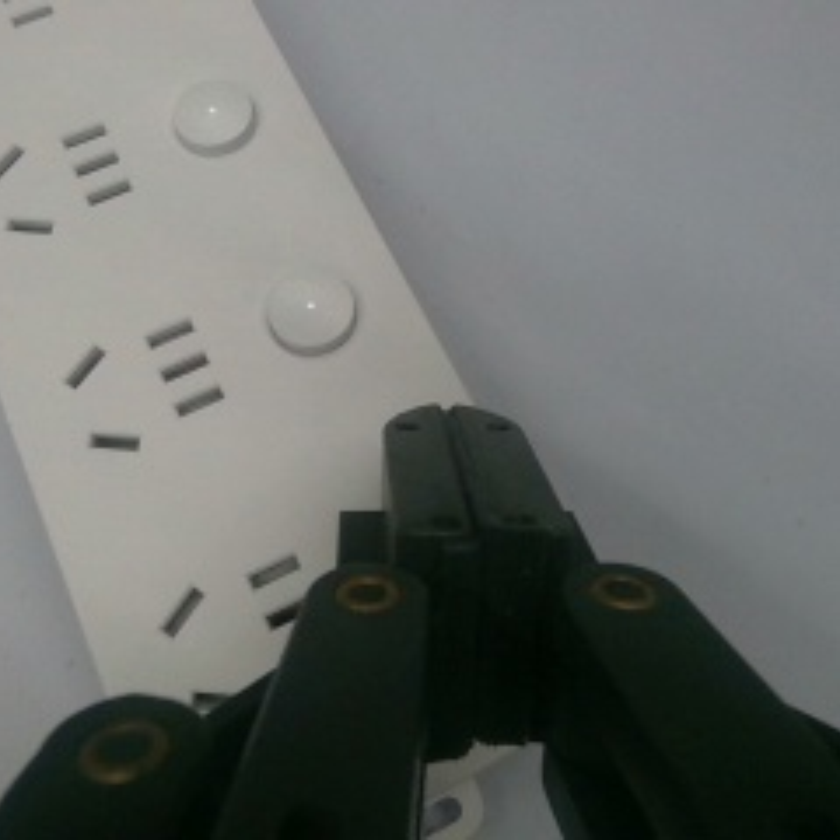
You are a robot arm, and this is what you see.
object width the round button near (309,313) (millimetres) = 14
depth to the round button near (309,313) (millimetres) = 119
